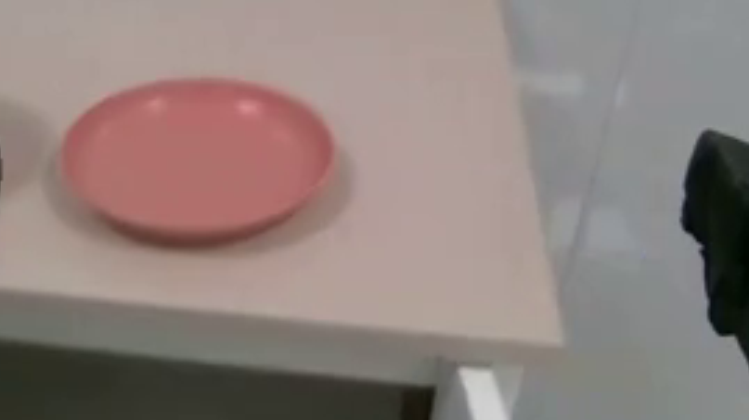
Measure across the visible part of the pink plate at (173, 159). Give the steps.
True size ≈ 16.6 cm
Opposite edges: (62, 159), (332, 159)
Size in the image = 332 - 62 = 270 px
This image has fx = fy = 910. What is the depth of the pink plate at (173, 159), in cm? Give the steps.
Depth = focal length × true size / size in the image = 910 × 16.6 / 270 = 55.9 cm
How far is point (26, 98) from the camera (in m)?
0.648
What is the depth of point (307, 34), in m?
0.734
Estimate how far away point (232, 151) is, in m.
0.596
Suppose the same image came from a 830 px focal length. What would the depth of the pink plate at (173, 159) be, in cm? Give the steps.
Depth = focal length × true size / size in the image = 830 × 16.6 / 270 = 51.0 cm
